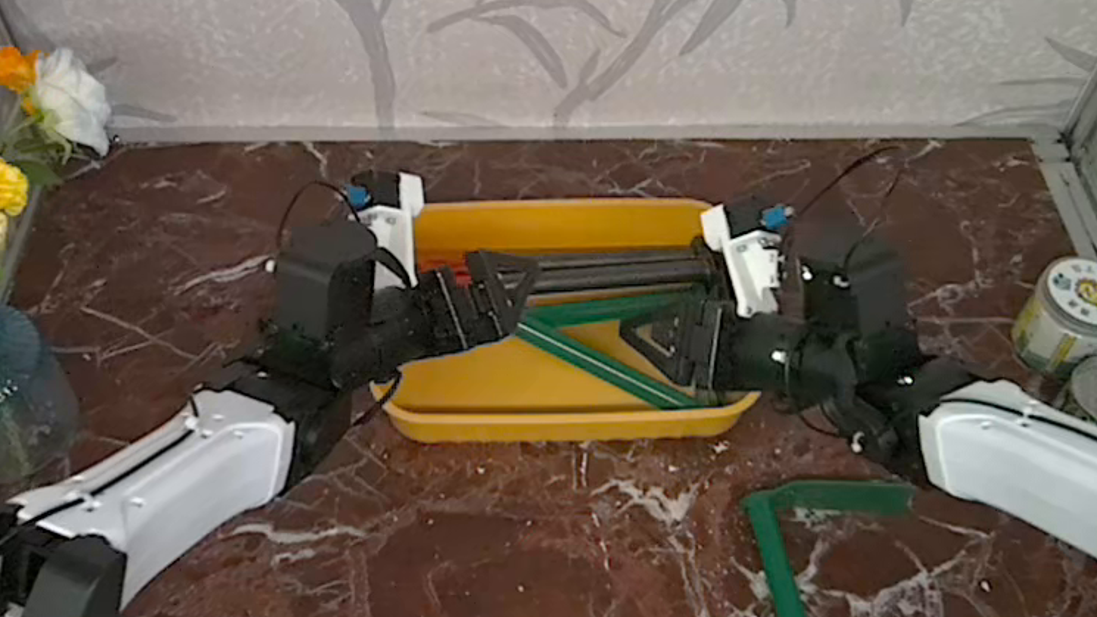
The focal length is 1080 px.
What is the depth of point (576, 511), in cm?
94.8
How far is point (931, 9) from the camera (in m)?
1.158
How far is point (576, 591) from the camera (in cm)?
90.3
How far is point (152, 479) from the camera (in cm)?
54.3
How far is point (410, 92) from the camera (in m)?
1.239
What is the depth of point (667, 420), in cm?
96.2
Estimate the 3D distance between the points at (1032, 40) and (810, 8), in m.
0.257
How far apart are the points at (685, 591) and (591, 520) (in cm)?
9.9
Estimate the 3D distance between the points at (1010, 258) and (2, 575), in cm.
98.6
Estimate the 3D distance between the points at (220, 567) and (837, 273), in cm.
56.6
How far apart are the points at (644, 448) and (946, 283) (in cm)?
37.0
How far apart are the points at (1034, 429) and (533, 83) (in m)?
0.741
